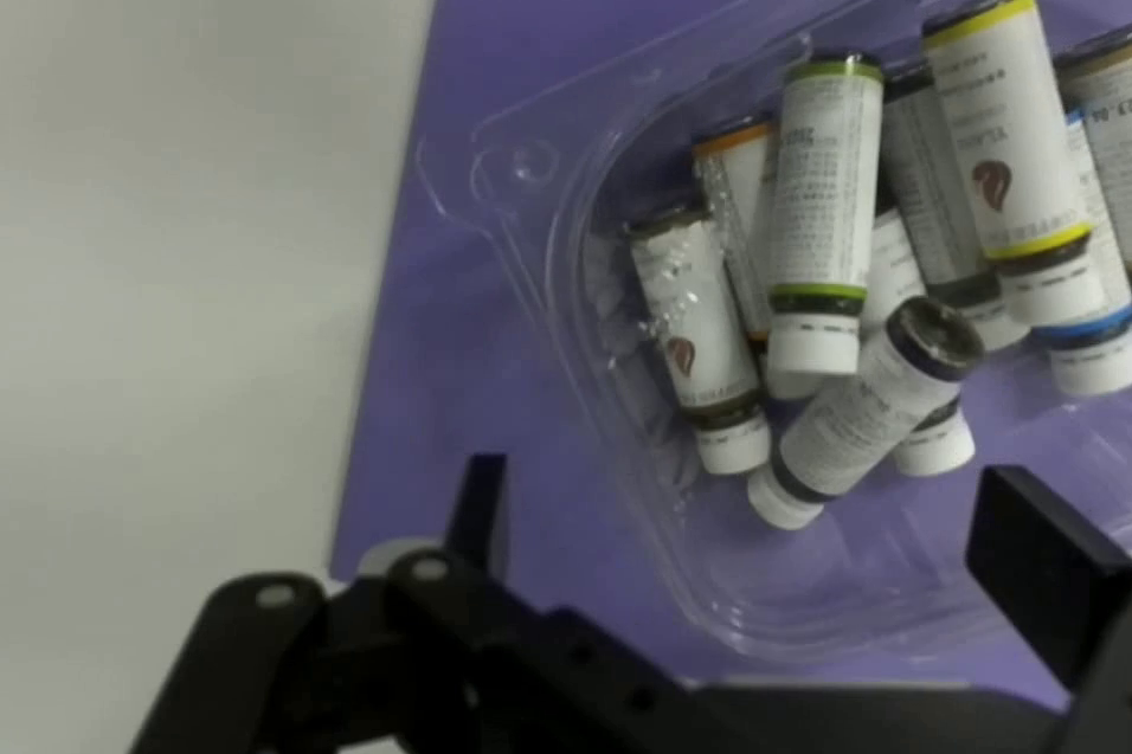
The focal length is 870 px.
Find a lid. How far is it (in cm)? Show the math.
Position in the image: (780, 508)
Edges: (748, 480), (808, 523)
Apparent span = √((808 − 748)² + (523 − 480)²) = 74 px
Actual span ≈ 2.2 cm
Depth = focal length × actual span / apparent span = 870 × 2.2 / 74 = 25.9 cm
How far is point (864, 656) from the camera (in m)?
0.285
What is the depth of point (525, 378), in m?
0.271
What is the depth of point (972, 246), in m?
0.222
